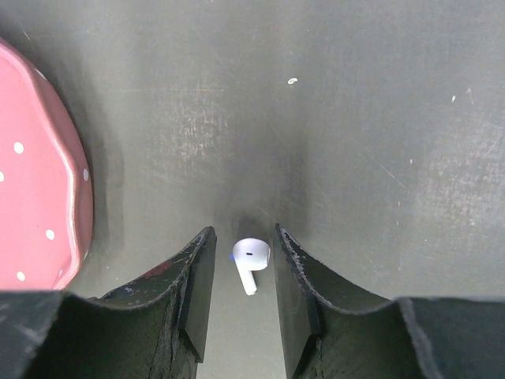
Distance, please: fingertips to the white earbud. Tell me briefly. My estimate: 0.009m.
